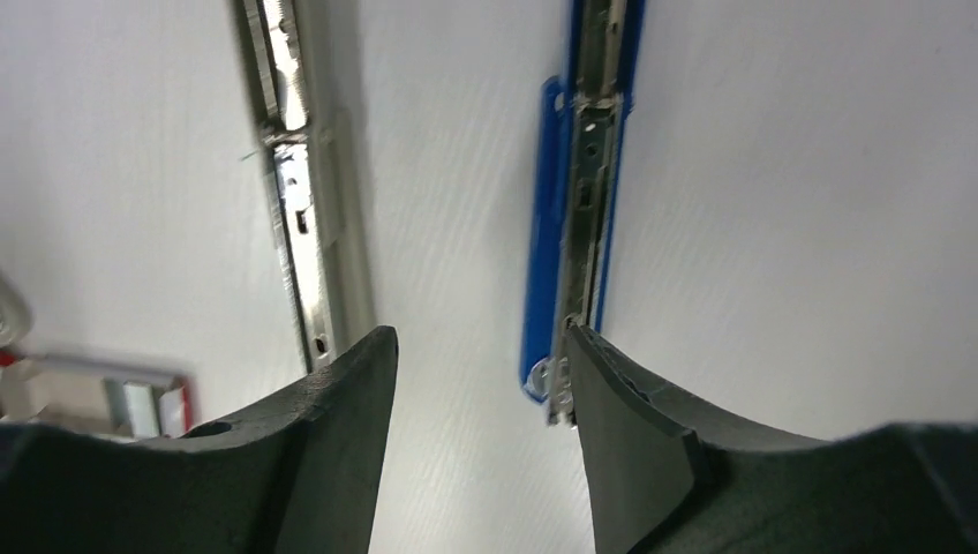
### Locate the blue stapler and estimate the distance from the camera (mm).
(582, 207), 180 millimetres

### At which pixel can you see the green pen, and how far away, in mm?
Green pen not visible.

